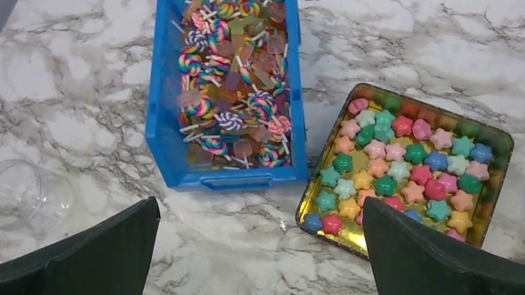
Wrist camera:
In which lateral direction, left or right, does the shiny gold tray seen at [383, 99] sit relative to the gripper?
Pretty sure it's right.
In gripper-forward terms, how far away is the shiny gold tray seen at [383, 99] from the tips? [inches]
Approximately 8.9 in.
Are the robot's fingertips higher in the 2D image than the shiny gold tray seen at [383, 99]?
No.
